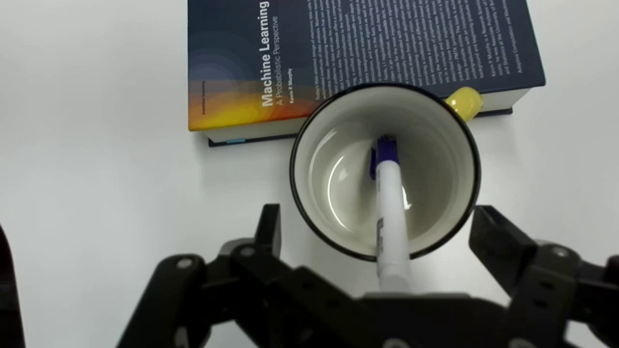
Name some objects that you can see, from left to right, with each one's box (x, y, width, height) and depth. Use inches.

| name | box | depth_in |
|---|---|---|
| thick book | [188, 0, 357, 145] | 9.9 |
| white mug | [290, 83, 192, 178] | 9.3 |
| white marker | [370, 136, 42, 156] | 6.0 |

